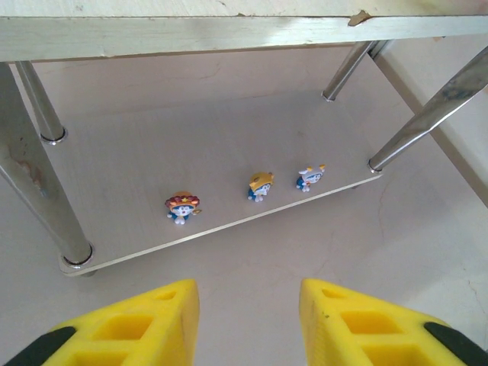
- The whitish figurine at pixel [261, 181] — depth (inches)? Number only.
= 15.1
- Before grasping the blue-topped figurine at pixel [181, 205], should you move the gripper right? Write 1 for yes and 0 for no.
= 0
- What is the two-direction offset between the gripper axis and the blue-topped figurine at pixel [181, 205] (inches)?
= left 2.9 and down 3.8
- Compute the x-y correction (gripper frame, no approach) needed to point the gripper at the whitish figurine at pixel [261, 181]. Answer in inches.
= right 0.7 and down 3.6
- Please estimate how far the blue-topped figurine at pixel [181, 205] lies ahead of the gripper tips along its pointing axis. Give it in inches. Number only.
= 8.8
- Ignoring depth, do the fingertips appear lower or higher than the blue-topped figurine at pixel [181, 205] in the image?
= lower
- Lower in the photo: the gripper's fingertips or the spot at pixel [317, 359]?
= the spot at pixel [317, 359]
